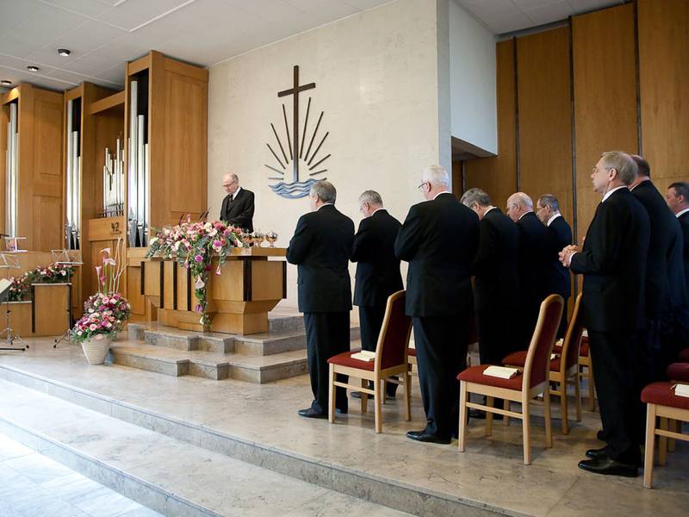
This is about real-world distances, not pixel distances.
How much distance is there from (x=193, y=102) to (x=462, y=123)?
4.26 metres

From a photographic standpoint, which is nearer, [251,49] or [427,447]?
[427,447]

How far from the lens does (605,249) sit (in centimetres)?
255

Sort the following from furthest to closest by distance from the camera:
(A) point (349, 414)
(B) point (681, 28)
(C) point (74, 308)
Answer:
(C) point (74, 308) > (B) point (681, 28) > (A) point (349, 414)

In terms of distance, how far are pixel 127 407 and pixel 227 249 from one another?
1724 mm

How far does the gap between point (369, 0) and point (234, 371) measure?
14.7 feet

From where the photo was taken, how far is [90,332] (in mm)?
5402

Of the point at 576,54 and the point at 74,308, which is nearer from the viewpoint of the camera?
the point at 576,54

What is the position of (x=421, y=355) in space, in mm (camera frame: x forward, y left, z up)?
(3174, -440, -554)

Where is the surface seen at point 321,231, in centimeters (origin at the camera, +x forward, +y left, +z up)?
(359, 15, 18)

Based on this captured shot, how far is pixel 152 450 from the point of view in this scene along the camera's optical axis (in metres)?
3.44

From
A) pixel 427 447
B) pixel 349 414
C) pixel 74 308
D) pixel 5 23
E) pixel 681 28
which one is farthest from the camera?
pixel 74 308

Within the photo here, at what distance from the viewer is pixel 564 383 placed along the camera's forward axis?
322cm

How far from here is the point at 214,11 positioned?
269 inches

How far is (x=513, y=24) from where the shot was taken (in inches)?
274

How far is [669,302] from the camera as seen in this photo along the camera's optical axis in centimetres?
284

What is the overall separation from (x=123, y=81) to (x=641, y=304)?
8.90 metres

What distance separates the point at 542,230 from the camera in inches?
170

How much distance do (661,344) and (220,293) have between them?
12.7ft

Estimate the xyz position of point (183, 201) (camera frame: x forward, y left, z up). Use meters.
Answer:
(8.41, 2.45, 0.87)

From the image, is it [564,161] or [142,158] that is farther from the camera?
[142,158]

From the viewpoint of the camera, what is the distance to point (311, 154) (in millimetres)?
7289

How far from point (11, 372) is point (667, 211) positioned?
570 centimetres
